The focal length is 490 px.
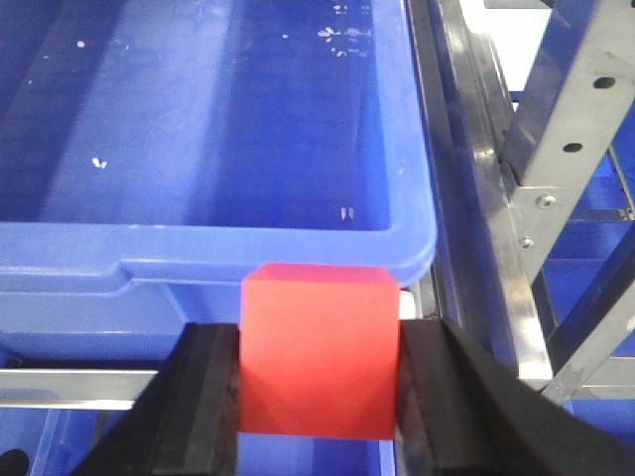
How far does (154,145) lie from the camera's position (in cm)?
43.2

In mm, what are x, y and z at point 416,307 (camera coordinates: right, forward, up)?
(67, 344, -60)

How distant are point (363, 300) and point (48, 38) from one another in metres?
0.544

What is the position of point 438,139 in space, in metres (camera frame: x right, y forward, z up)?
(0.113, 0.474, 0.080)

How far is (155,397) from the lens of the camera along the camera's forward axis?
8.3 centimetres

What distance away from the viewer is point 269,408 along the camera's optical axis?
10.1 cm

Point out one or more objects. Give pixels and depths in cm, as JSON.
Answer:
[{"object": "open bin", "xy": [248, 248], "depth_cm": 18.1}, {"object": "red block", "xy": [317, 349], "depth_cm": 10.0}]

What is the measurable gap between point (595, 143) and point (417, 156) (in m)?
0.192

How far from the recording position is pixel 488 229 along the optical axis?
0.364 metres

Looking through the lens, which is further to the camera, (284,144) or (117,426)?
(284,144)

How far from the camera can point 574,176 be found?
35.5cm

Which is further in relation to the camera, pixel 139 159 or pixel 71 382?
pixel 139 159

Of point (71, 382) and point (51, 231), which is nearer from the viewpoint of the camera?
point (51, 231)

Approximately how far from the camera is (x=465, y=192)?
41.0 cm

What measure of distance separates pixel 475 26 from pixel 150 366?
461 millimetres

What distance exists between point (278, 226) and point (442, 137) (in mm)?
190

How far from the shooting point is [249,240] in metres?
0.183

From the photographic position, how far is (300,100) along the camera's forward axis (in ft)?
1.531
